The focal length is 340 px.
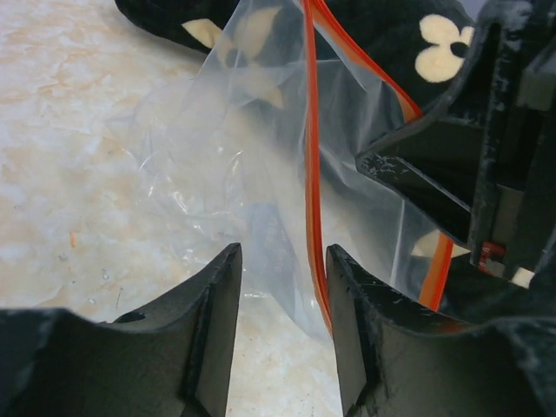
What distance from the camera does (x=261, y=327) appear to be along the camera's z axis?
351mm

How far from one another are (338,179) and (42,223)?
33.2cm

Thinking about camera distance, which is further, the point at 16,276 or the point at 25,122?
the point at 25,122

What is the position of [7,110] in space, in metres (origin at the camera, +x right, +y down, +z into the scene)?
(-0.274, -0.098, 0.335)

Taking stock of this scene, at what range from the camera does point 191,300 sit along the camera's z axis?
0.283 feet

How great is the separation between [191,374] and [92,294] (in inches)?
10.82

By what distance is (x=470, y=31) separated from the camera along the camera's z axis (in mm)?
382

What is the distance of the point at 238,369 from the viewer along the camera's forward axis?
0.324 metres

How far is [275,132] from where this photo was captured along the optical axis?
460mm

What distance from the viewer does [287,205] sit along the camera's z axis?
0.435 m

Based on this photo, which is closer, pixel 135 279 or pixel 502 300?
pixel 135 279

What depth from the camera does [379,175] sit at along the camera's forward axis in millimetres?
184

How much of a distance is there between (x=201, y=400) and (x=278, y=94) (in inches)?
15.96

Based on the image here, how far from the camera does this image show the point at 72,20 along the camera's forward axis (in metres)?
0.415

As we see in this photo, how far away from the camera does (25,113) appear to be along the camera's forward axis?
34.1cm

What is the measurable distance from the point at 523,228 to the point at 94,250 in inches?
12.90

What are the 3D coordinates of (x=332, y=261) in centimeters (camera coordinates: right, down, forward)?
(1.8, 1.9, 12.6)

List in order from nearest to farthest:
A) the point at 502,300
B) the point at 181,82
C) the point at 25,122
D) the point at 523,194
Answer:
the point at 523,194 < the point at 25,122 < the point at 502,300 < the point at 181,82

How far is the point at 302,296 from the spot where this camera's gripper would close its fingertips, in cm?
25.3

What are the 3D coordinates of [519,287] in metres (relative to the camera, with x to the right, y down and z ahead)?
(0.258, 0.086, 0.366)

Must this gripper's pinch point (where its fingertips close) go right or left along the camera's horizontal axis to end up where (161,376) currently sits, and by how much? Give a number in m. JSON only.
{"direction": "left", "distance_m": 0.022}

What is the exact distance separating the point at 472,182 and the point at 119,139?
0.355 metres

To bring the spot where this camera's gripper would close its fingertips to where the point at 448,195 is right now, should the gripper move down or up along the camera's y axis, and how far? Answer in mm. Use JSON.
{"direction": "up", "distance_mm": 25}

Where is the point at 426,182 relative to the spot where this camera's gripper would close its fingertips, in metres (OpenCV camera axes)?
(0.067, -0.032, 0.012)

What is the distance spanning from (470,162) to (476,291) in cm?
30.7

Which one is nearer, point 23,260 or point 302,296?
point 23,260

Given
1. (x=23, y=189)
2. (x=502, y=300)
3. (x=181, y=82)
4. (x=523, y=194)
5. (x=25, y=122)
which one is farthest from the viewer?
(x=181, y=82)
